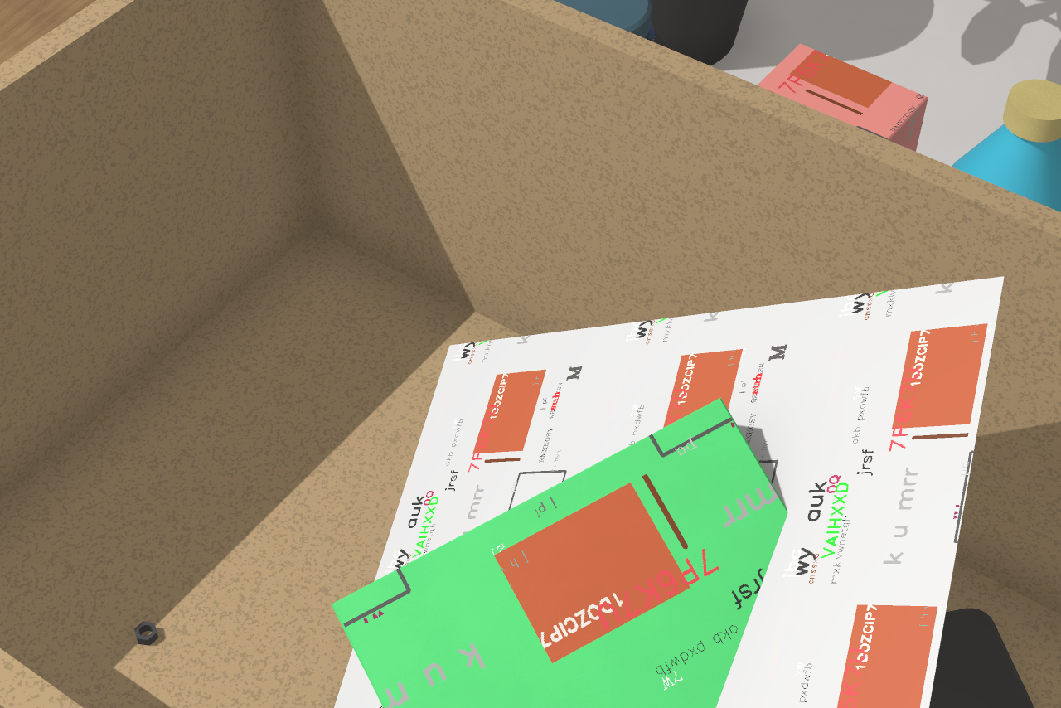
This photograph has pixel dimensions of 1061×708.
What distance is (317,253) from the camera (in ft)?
3.136

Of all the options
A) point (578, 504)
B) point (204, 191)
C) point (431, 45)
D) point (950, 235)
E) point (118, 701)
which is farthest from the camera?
point (204, 191)

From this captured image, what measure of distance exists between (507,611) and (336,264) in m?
0.378

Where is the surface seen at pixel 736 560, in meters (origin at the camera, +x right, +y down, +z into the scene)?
(0.078, 0.078, 0.623)

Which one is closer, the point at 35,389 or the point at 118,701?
the point at 118,701

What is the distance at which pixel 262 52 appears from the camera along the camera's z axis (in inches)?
33.58

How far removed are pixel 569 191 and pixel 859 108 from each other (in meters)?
0.160

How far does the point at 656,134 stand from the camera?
0.751 m

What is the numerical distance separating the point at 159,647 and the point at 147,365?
0.177 metres

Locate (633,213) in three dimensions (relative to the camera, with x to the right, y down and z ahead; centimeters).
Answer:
(5.0, -6.7, 79.4)

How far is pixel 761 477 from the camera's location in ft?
2.076

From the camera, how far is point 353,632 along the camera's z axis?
0.615 m

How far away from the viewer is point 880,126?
836mm

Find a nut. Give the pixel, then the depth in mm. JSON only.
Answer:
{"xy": [144, 628], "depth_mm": 780}

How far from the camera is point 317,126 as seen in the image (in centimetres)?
90.4

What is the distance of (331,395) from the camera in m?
0.882

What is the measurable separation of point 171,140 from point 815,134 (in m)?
0.325
